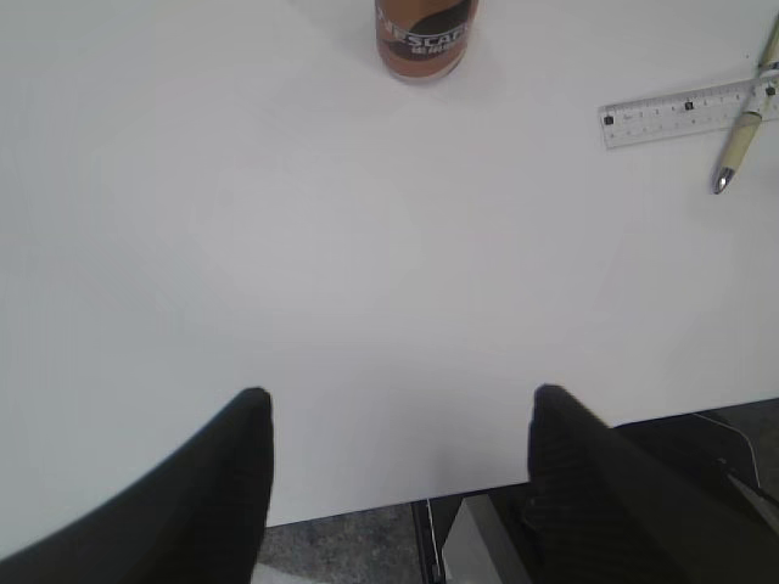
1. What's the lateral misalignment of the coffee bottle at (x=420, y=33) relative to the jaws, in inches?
0.5 in to the right, more or less.
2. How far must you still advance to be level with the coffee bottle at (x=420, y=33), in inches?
I'd say 9.7 in.
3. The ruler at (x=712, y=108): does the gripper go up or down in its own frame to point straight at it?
You'd move up.
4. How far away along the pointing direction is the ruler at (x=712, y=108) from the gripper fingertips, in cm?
The ruler at (x=712, y=108): 30.0 cm.
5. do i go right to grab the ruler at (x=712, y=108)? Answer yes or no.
Yes
